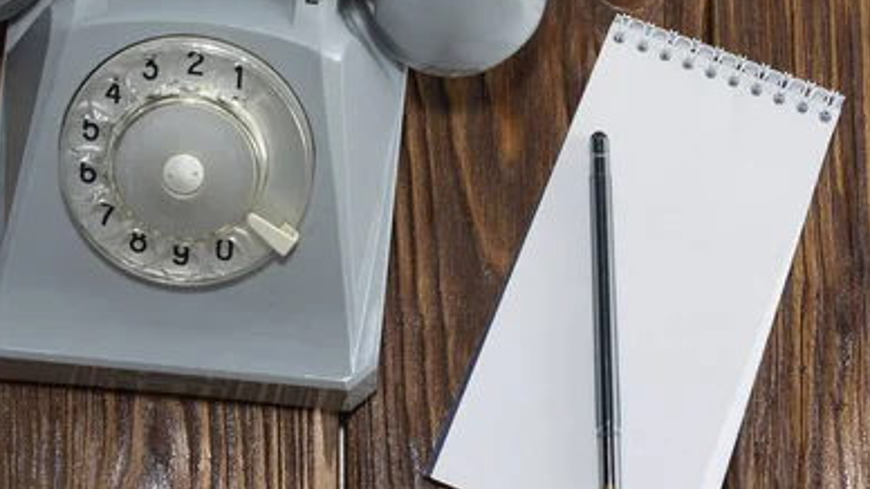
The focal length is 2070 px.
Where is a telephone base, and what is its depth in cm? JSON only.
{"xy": [178, 384], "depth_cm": 70.0}
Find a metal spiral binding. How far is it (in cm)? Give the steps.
Location: (729, 68)
Opposite edges: (613, 25), (841, 108)
Size in the image = √((841 - 613)² + (108 - 25)²) = 243 px
Real size ≈ 8.7 cm
Distance = focal length · real size / size in the image = 2070 · 8.7 / 243 = 74.1 cm
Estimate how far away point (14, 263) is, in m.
0.669
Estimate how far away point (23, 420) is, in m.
0.717
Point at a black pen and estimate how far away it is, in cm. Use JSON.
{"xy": [604, 328], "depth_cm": 71.5}
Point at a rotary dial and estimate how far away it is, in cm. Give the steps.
Location: (187, 162)
Opposite edges: (68, 106), (303, 214)
Size in the image = √((303 - 68)² + (214 - 106)²) = 259 px
Real size ≈ 8.2 cm
Distance = focal length · real size / size in the image = 2070 · 8.2 / 259 = 65.5 cm
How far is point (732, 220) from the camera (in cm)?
73.0
